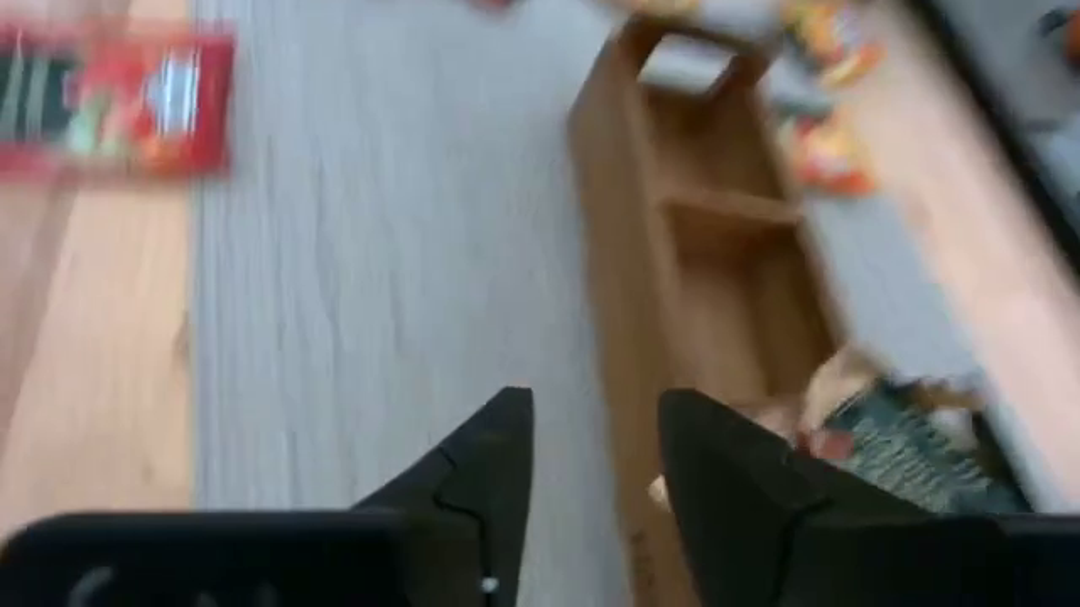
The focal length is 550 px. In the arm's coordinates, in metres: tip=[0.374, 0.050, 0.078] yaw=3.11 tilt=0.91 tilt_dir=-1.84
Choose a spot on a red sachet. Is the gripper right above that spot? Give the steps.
Red sachet: at (117, 105)
Going straight down, the gripper lands at: (498, 484)
Gap right in the image ~ -0.145 m
Gap up in the image ~ 0.115 m
Image right, in the arm's axes = (cos(yaw), sin(yaw)) = (cos(3.11), sin(3.11)) = (-1.000, 0.032)
Image up, in the arm's axes = (-sin(yaw), cos(yaw)) = (-0.032, -1.000)
Move = gap right * image right + gap up * image up = -0.145 * (-1.000, 0.032) + 0.115 * (-0.032, -1.000) = (0.141, -0.120) m
New position = tip + move = (0.374, 0.050) + (0.141, -0.120) = (0.515, -0.070) m
Length of the move = sqrt(0.141**2 + (-0.120)**2) = 0.185 m
Lined up (within 0.02 m)? 0.185 >= 0.02, so no
